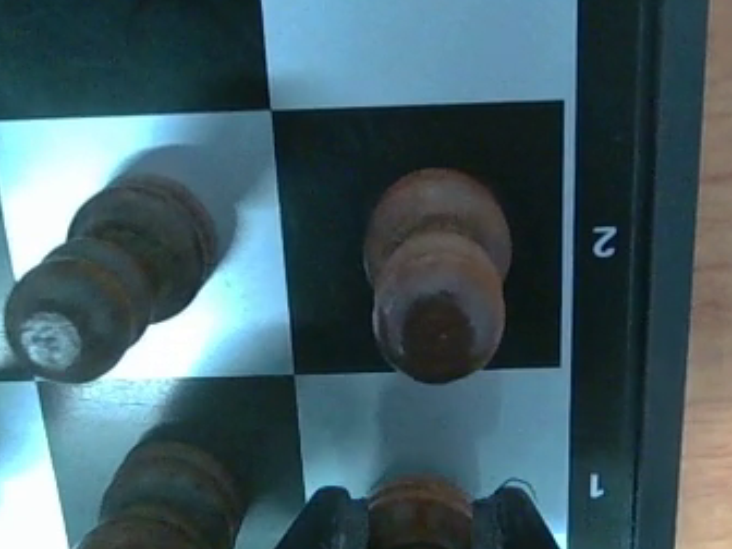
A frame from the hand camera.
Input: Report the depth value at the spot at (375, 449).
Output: 0.11m
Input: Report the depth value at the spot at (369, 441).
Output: 0.11m
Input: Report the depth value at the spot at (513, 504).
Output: 0.09m
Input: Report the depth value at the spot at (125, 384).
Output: 0.11m
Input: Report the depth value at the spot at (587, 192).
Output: 0.09m
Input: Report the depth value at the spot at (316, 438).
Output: 0.11m
